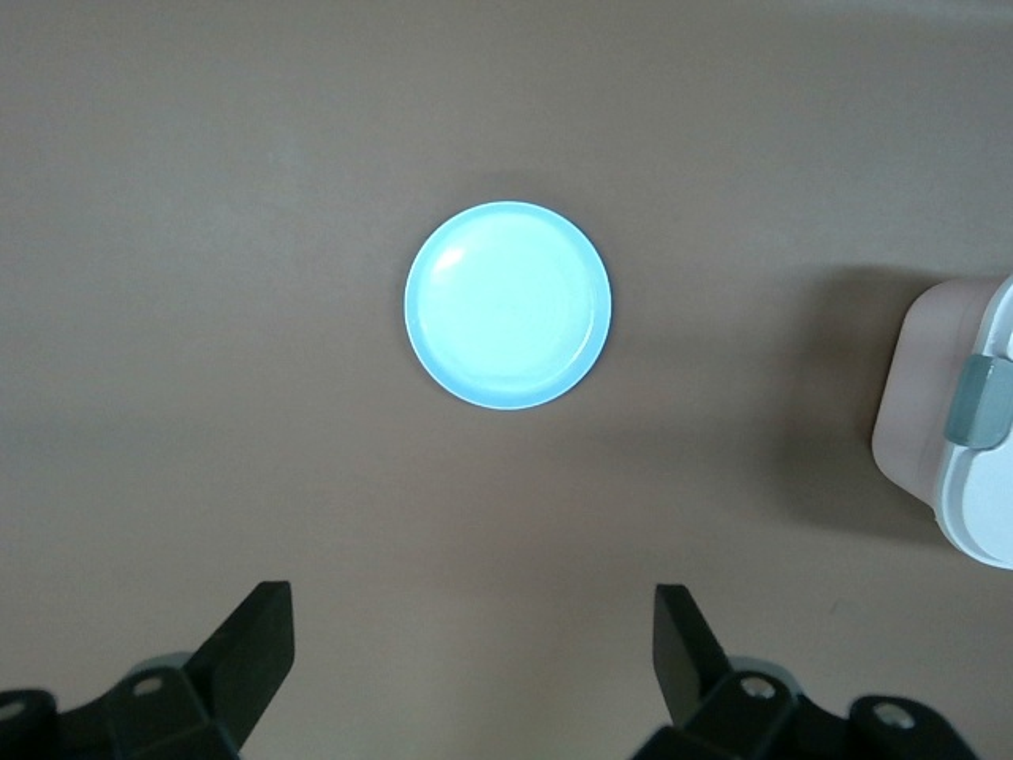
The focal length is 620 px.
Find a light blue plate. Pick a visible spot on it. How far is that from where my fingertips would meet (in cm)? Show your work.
Where the fingertips would meet: pixel (473, 618), depth ≈ 16.4 cm
Light blue plate: pixel (508, 296), depth ≈ 56.2 cm
Forward = object depth − fingertip depth = 56.2 − 16.4 = 39.8 cm
Right of the fingertips ≈ 0.8 cm
Down from the fingertips ≈ -14.4 cm
Total distance = √(forward² + right² + down²) = √(39.8² + 0.8² + (-14.4)²) = 42.3 cm
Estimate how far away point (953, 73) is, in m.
0.533
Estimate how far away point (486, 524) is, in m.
0.607
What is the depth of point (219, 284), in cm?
56.6
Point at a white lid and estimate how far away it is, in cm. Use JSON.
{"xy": [975, 474], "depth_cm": 43.4}
